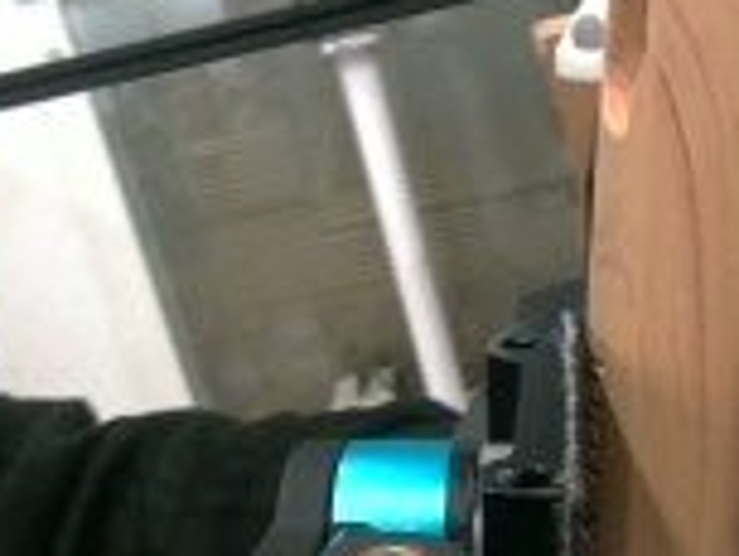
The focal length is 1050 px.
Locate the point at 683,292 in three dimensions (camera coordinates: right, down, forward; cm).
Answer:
(2.8, 0.1, 9.0)

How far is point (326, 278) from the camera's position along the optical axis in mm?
2667

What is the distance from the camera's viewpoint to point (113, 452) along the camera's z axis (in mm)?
408

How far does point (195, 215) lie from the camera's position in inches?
106.86

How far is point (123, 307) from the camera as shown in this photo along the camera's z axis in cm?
276.1

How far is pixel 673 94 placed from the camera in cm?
9.1

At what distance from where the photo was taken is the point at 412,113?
8.586ft

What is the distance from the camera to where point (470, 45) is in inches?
100.30

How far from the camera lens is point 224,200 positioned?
2688 mm

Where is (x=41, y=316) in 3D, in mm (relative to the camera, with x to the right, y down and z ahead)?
(-770, 100, 2722)

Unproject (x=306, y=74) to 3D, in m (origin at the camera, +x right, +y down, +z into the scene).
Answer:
(-0.131, -0.471, 2.572)

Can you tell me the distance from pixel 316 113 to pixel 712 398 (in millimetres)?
2529

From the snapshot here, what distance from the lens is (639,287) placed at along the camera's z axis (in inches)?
3.61
